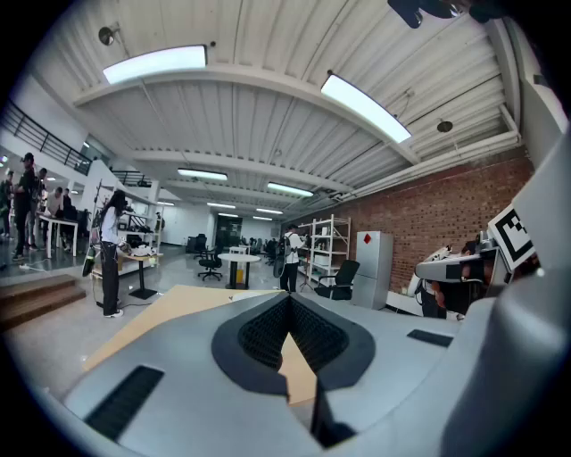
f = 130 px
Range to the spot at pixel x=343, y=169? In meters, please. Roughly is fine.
2.7 m

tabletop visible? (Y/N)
Y

